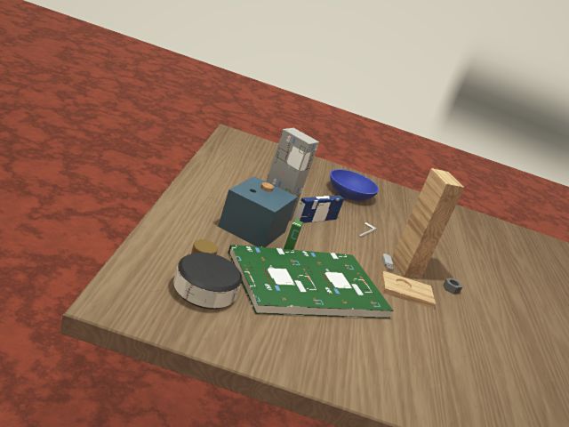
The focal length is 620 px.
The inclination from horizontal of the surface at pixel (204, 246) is 1°.
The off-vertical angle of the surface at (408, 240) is 0°.
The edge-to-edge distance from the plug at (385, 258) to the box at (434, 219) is 0.6 centimeters.
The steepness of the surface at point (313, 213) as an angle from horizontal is 90°.
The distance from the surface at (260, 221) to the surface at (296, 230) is 5.7 centimeters.
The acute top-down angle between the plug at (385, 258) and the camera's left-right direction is 88°.
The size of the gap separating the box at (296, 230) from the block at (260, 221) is 2.3 centimeters.
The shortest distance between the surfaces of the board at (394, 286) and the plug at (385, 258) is 2.4 centimeters.
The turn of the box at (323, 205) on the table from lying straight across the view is 38°.
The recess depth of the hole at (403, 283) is 0.4 centimeters.
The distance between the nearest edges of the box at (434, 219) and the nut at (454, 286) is 4.0 centimeters.
